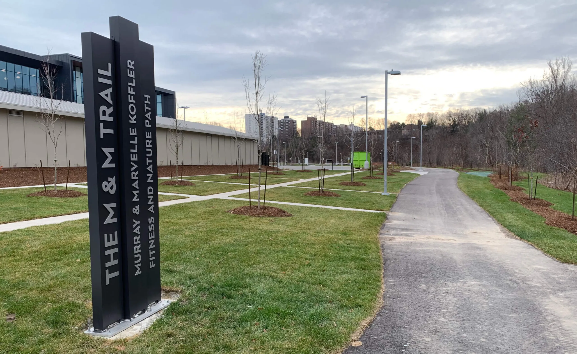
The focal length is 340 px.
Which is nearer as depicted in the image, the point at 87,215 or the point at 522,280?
the point at 522,280

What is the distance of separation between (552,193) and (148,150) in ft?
74.8

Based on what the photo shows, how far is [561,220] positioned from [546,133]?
2990 centimetres

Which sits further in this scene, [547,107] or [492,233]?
[547,107]

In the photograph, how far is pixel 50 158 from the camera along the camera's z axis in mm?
23062

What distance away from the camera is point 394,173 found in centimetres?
3925

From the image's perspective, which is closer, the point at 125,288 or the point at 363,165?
the point at 125,288

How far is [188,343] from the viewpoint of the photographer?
3.37 metres

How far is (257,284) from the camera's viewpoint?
199 inches

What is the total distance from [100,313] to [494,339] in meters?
4.21

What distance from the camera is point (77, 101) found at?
124ft

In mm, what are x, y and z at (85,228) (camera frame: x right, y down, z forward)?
(-4834, 1225, 8109)

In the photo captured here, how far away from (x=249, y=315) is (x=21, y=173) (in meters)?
21.7

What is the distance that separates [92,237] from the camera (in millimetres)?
3498

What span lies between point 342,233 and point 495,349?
17.4ft

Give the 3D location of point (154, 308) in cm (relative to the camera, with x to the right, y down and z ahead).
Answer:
(-163, 160, 415)

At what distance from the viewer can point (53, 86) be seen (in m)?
17.5

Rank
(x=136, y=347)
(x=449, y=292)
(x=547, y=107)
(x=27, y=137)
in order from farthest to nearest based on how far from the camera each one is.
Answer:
(x=547, y=107) > (x=27, y=137) > (x=449, y=292) > (x=136, y=347)

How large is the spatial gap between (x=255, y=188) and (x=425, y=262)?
1331 cm

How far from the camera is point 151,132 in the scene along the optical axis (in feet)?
13.8

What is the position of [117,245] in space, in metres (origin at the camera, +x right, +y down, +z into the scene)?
(-1.87, 0.75, 3.73)

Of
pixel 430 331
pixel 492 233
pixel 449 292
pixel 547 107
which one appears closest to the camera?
pixel 430 331

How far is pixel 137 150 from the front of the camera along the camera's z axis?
3934 mm
